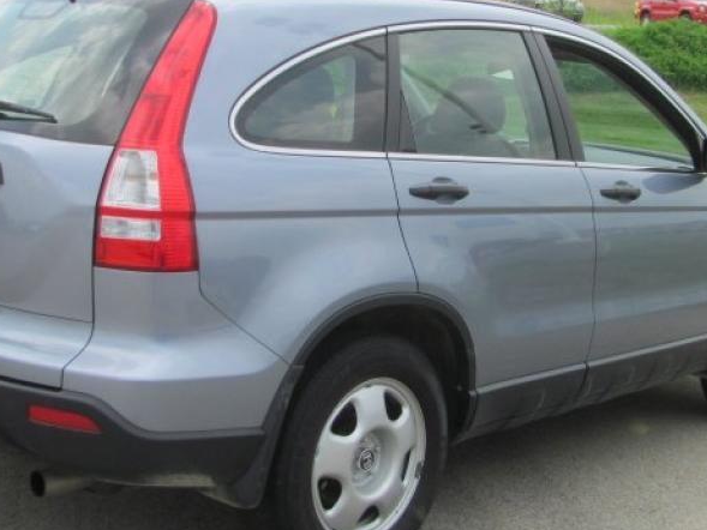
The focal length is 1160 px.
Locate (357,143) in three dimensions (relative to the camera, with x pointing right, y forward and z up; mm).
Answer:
(12, 3773, 396)

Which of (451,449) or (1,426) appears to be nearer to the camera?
(1,426)

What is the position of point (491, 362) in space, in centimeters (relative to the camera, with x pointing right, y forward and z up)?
(49, 418, -35)

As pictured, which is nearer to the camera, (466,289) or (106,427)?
(106,427)

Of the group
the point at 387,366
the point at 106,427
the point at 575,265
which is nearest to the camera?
the point at 106,427

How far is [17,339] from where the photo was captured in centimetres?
331

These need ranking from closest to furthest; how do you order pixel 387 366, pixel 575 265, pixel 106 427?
1. pixel 106 427
2. pixel 387 366
3. pixel 575 265

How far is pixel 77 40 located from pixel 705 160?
2.94 metres

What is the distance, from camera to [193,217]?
10.6 ft

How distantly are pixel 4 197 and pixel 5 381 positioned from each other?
548mm

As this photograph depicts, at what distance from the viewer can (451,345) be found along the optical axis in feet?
13.3

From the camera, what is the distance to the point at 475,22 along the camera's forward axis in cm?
438

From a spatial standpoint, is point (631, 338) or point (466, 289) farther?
point (631, 338)

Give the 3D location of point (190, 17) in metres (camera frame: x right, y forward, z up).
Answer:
(-0.49, 3.49, 0.75)

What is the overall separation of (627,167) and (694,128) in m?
0.61

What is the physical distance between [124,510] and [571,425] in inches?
92.9

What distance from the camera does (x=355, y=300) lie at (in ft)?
11.7

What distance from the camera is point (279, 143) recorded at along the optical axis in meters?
3.53

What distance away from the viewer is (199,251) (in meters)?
3.24

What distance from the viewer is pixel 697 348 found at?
5262 mm

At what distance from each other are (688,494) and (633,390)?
50cm

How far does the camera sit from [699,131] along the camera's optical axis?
5.28m

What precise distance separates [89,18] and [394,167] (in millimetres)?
1093
